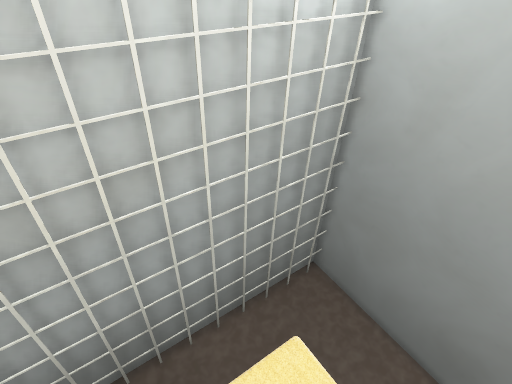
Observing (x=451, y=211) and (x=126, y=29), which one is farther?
(x=451, y=211)

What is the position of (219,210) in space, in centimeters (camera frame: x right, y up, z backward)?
(-12.7, -6.4, -110.2)

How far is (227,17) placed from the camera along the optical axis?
2.454 feet

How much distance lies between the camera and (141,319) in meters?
1.177

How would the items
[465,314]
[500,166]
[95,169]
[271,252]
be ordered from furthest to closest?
[271,252], [465,314], [500,166], [95,169]

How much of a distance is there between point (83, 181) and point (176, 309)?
0.747 metres

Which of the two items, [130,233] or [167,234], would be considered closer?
[130,233]

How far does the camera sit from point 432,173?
1033mm

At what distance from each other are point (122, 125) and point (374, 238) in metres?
1.077

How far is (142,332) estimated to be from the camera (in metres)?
1.165

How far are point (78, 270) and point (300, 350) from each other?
0.641m

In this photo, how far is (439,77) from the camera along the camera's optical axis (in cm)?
91.5

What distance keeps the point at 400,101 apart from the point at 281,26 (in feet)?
1.546

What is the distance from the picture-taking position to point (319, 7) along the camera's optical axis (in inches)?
34.89

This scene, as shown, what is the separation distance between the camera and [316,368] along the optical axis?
2.157 ft

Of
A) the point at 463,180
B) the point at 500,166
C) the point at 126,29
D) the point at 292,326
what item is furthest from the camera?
the point at 292,326

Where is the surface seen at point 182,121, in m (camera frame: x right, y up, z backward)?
(-0.192, 0.184, -0.828)

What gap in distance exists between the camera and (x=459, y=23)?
830 mm

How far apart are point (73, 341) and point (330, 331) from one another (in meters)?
1.061

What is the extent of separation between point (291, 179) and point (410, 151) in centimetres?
43.2

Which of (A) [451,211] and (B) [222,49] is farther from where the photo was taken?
(A) [451,211]

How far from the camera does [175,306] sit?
125.9 centimetres

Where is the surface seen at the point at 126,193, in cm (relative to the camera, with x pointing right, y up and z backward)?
(-34.6, -0.4, -84.7)
